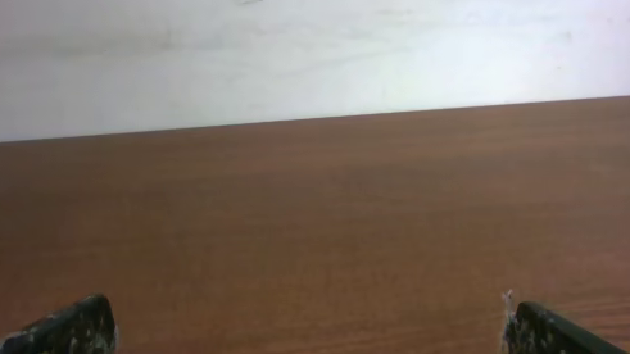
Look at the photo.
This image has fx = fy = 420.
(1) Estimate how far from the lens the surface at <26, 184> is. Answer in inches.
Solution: 19.8 inches
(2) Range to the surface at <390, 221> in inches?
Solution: 15.8 inches
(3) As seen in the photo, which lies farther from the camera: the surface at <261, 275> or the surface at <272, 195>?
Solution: The surface at <272, 195>
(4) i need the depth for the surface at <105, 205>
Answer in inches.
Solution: 17.8 inches
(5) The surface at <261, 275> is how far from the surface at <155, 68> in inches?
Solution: 14.6 inches
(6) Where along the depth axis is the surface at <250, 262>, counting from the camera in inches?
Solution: 14.2 inches
